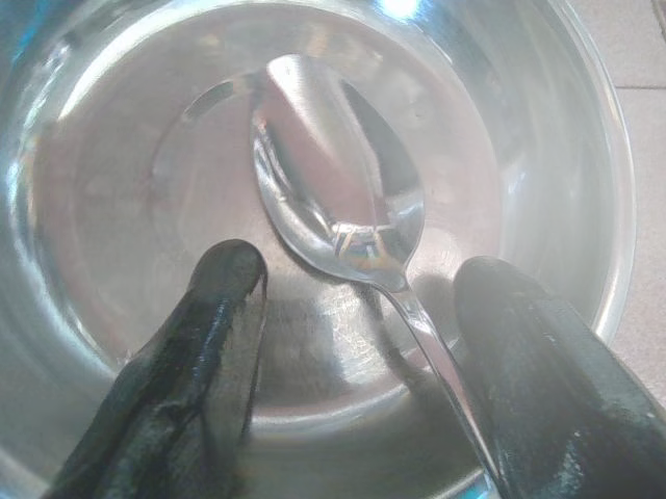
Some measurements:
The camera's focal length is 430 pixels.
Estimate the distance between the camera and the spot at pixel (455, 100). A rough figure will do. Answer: Approx. 0.13 m
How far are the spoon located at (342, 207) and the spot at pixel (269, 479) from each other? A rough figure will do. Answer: Approx. 0.07 m
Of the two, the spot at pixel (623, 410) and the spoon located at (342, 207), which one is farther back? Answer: The spoon located at (342, 207)
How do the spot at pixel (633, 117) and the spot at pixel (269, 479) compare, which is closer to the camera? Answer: The spot at pixel (269, 479)
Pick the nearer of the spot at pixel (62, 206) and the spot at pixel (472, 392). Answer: The spot at pixel (472, 392)
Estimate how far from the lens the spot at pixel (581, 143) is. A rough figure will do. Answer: Approx. 0.11 m
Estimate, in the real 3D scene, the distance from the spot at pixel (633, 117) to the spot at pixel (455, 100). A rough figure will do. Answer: Approx. 0.07 m
